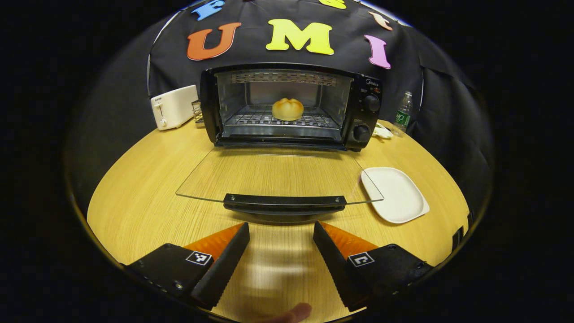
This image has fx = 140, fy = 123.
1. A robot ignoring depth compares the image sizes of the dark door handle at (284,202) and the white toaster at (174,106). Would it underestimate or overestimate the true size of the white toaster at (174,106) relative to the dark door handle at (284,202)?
underestimate
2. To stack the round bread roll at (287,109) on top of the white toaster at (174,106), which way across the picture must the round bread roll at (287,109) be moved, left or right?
left
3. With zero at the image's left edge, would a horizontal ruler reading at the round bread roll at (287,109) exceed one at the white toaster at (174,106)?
yes
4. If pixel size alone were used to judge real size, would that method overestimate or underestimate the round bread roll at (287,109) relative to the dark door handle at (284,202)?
underestimate
